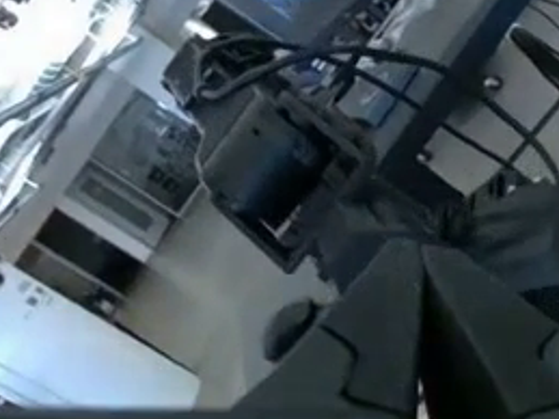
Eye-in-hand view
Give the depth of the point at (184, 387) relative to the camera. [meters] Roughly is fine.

4.32

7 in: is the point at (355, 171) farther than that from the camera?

Yes.

